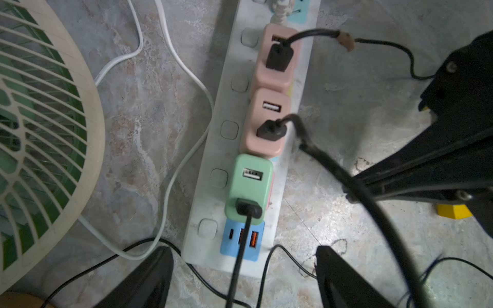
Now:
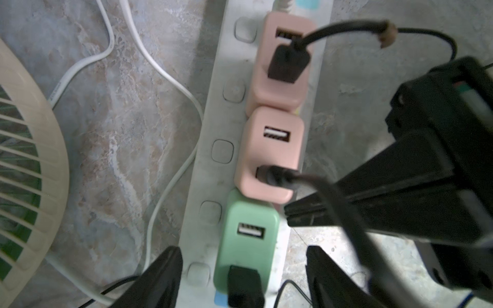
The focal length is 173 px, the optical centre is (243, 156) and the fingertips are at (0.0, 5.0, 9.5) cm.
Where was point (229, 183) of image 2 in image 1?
[234, 154]
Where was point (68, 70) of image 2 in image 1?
[106, 65]
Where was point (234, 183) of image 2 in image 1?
[238, 151]
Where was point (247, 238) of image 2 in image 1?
[249, 179]
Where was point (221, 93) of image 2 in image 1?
[230, 84]
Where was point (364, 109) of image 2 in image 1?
[344, 104]
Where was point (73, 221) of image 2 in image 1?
[101, 189]
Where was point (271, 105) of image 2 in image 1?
[268, 87]
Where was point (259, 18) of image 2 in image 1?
[260, 29]
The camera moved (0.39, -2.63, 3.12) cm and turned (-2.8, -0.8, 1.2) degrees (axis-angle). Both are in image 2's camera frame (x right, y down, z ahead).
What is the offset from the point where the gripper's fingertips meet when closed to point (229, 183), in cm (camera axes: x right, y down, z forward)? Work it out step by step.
In image 1: (234, 154)
Lens distortion: small
With the camera's turn undone = (234, 154) rotated by (2.8, 0.8, -1.2) degrees = (236, 146)
Disparity in y = 146 - 183 = -37 px
Pixels from centre = 146 - 156 = -10 px
Depth = (focal length × move down - pixels from centre × move ahead) / disparity = (173 × (-2.63) - (-10) × 3.12) / (-37) = (-454.99 - (-31.2)) / (-37) = -423.79 / (-37) = 11.5 cm
Right of the camera = (x - centre x) × depth / focal length = (229 - 243) × 11.5 / 173 = -0.9 cm
Down from the camera = (y - centre y) × depth / focal length = (183 - 156) × 11.5 / 173 = 1.8 cm
Offset = (right, down, depth) - fingertips = (-0.9, 1.8, 11.5) - (0.0, 5.0, 9.5) = (-0.9, -3.2, 2.0) cm
Would the fingertips close on that exact spot? no
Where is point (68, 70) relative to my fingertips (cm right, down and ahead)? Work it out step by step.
In image 1: (106, 65)
Lens distortion: small
With the camera's turn undone = (106, 65) rotated by (2.8, 0.8, -1.2) degrees = (104, 58)
Disparity in x = 104 - 68 = 36 px
Pixels from centre = 104 - 243 = -139 px
Depth = (focal length × move right - pixels from centre × move ahead) / disparity = (173 × 0.39 - (-139) × 3.12) / 36 = (67.47 - (-433.68)) / 36 = 501.15 / 36 = 13.9 cm
Right of the camera ≈ -14.1 cm
Down from the camera ≈ -6.5 cm
Offset = (right, down, depth) - fingertips = (-14.1, -6.5, 13.9) - (0.0, 5.0, 9.5) = (-14.1, -11.5, 4.4) cm
Would the fingertips close on that exact spot? no
